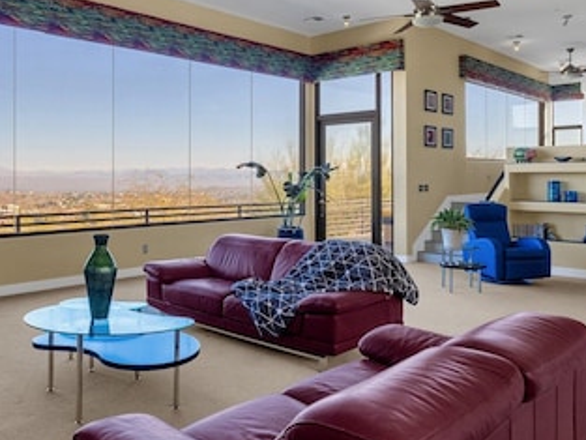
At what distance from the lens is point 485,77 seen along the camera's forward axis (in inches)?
408

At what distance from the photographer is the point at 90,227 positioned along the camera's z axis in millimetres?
6359

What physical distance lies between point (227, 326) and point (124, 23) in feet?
13.1

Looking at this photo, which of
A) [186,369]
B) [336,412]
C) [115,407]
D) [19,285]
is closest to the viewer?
[336,412]

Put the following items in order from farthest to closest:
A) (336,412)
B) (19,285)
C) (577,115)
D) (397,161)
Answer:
1. (577,115)
2. (397,161)
3. (19,285)
4. (336,412)

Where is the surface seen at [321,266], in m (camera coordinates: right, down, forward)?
(0.18, 0.32, 4.26)

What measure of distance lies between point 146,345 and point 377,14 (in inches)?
248

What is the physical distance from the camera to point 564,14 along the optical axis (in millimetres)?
8509

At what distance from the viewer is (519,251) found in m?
6.90

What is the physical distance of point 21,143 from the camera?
18.7 feet

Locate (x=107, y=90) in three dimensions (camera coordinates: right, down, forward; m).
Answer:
(-2.17, -1.51, 6.47)

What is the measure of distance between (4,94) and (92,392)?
3648mm

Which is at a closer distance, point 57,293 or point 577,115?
point 57,293

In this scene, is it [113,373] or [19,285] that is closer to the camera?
[113,373]

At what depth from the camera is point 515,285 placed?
23.1 feet

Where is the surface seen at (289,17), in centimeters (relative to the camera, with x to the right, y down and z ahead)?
(-7, -293, 823)

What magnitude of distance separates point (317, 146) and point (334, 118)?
1.69ft

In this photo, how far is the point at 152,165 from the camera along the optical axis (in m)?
7.03

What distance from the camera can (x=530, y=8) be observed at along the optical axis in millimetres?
8236

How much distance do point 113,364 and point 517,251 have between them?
5.21 m

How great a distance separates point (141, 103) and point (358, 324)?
426 cm

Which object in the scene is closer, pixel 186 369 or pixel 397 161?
pixel 186 369

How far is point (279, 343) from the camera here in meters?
4.05
